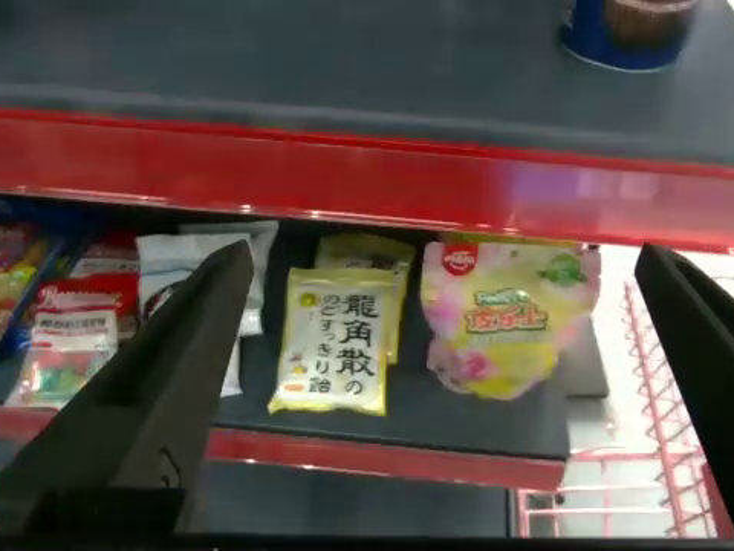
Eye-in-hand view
1. What's the depth of the yellow bag at x=337, y=345 in this frame, in cm? Roughly is fine.
61
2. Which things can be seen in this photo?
There are several candy or snack bags on a dark shelf, part of a container on the shelf above, a wire rack at the right, and two dark gripper fingers.
3. I'd like the distance from the camera to the spot at x=126, y=61. [cm] Roughly is fine.
27
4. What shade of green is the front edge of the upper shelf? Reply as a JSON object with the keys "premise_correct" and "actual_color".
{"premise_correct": false, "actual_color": "red"}
5. Work out how far the pink bag at x=509, y=312 is from the yellow bag at x=337, y=345. [cm] Roughly is fine.
22
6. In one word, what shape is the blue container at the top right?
Cylindrical
